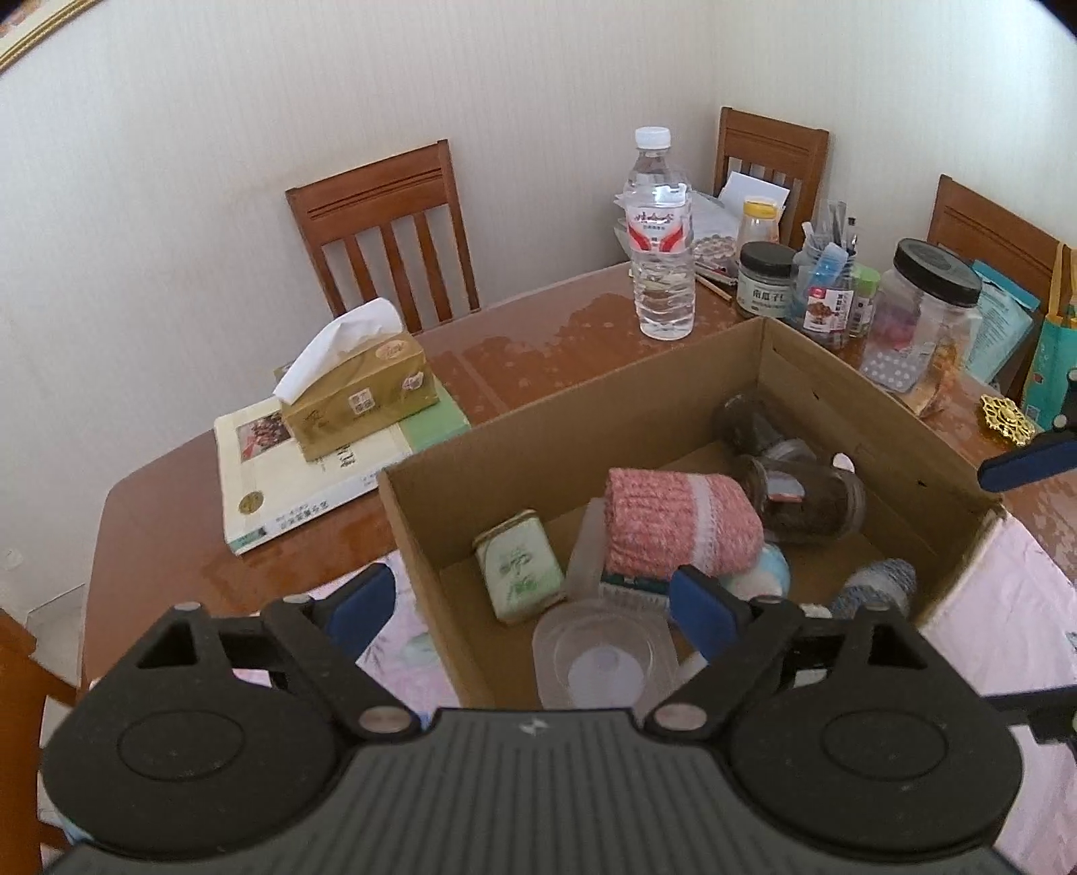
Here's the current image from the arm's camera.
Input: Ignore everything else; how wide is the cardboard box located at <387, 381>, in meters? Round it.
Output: Probably around 0.07 meters.
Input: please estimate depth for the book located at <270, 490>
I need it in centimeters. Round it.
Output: About 39 centimeters from the camera.
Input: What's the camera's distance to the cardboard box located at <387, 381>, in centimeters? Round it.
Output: Close to 40 centimeters.
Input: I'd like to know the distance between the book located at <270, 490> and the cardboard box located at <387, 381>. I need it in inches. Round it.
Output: Around 5 inches.
